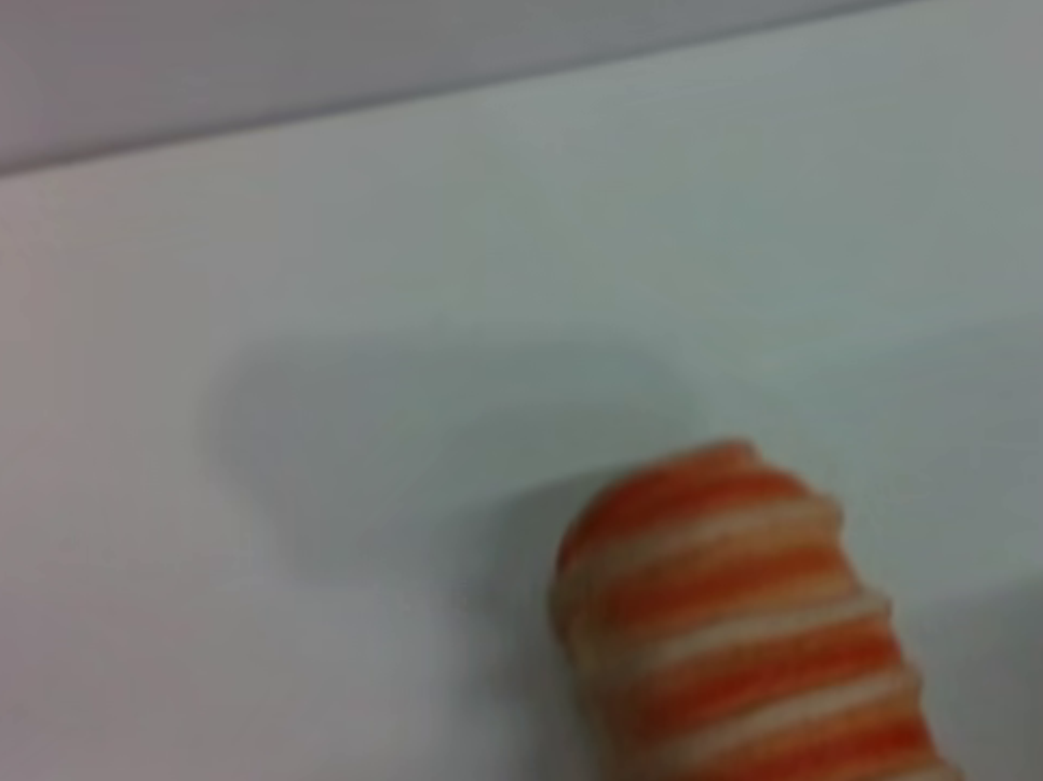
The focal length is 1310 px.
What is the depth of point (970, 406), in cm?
30.7
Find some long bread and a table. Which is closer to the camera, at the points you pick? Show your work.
Long bread: pixel (765, 667), depth ≈ 23.3 cm
Table: pixel (584, 225), depth ≈ 32.0 cm
Depths: 23.3 < 32.0
Answer: long bread
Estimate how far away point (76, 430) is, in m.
0.29
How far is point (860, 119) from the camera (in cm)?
34.0
